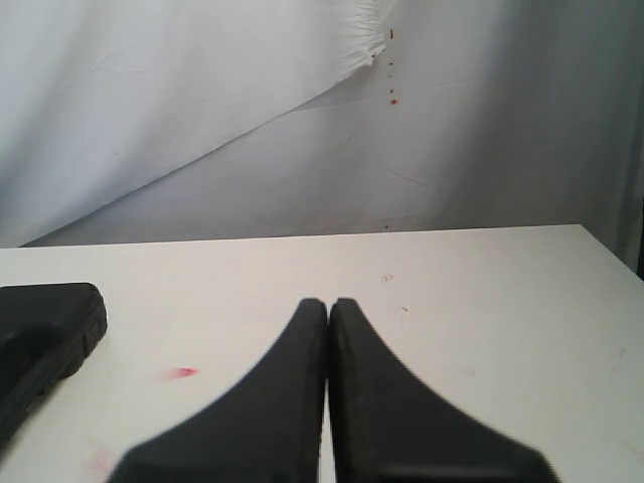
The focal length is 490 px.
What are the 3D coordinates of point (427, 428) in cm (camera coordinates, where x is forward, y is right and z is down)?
(6.3, 1.3, 2.6)

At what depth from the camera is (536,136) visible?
0.918m

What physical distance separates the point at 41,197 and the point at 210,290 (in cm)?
53.1

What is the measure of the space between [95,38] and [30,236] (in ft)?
1.332

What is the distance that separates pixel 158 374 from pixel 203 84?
0.556 meters

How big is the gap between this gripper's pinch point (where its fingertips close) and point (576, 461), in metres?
0.327

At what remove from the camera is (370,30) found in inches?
32.97

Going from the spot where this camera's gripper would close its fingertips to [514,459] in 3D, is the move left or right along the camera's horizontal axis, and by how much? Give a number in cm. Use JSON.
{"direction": "right", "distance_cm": 1.9}

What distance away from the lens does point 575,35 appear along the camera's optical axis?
33.29 inches

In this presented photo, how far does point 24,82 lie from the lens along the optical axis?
0.828m

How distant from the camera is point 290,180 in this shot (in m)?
0.949

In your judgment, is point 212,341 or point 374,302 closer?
point 212,341

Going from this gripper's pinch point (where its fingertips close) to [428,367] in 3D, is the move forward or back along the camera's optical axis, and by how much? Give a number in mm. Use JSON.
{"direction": "forward", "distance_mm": 328}

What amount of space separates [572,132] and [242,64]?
1.988ft

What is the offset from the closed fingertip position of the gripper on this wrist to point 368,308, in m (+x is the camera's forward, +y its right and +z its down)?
(0.417, 0.050, 0.061)

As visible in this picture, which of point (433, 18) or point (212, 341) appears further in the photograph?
point (433, 18)

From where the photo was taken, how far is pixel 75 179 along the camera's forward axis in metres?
0.918

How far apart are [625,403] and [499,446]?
0.430m

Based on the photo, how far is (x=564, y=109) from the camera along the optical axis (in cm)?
89.6

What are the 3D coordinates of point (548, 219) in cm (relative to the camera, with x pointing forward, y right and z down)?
(98.7, 45.0, -0.2)

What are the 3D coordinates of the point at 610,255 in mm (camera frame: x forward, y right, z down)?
(626, 362, 43)

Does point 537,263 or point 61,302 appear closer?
point 61,302

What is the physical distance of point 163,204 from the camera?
960mm

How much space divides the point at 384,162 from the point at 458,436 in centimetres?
89.2

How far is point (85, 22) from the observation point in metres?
0.799

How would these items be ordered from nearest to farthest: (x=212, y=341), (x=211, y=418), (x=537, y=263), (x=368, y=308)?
(x=211, y=418) → (x=212, y=341) → (x=368, y=308) → (x=537, y=263)

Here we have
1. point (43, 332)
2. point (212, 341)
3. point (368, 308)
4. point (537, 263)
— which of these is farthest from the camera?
point (537, 263)
